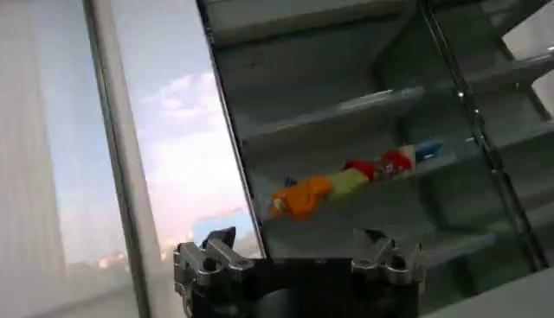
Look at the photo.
**Depth comparison between the spot at pixel 107,230 and the spot at pixel 231,64: which is farther?**
the spot at pixel 107,230

**depth of the spot at pixel 468,296
(Unit: m)**
about 1.41 m

**When you look at this picture and think about how far things are from the camera, which would you say is nearer, the spot at pixel 73,53 or the spot at pixel 420,117?**
the spot at pixel 420,117

**Say the depth of the spot at pixel 502,94. (Unit: m)**
about 1.77 m

